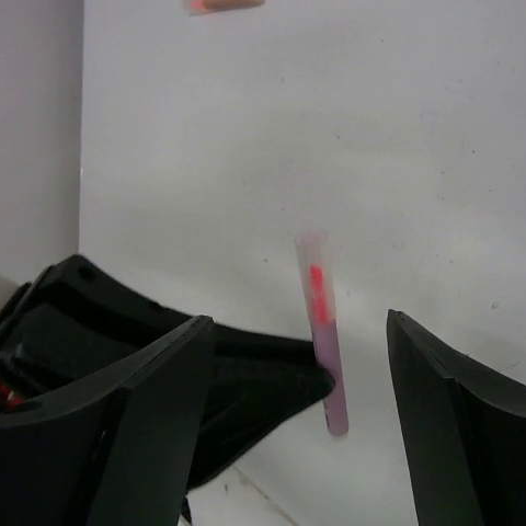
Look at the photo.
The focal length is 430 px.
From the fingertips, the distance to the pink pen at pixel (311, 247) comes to 0.187 m.
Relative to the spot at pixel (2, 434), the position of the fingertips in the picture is higher.
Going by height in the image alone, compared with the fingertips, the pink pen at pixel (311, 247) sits higher.
